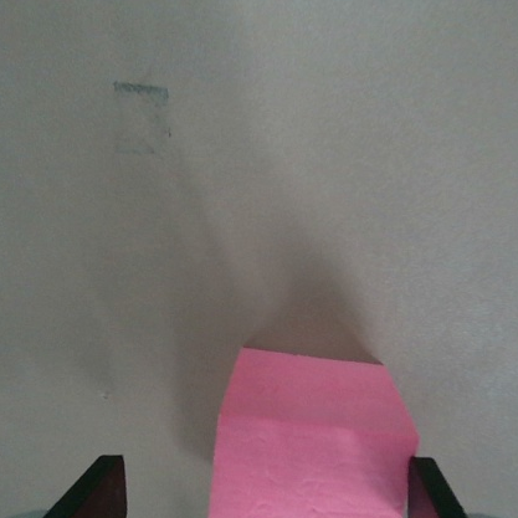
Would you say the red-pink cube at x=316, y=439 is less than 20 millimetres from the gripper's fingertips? No
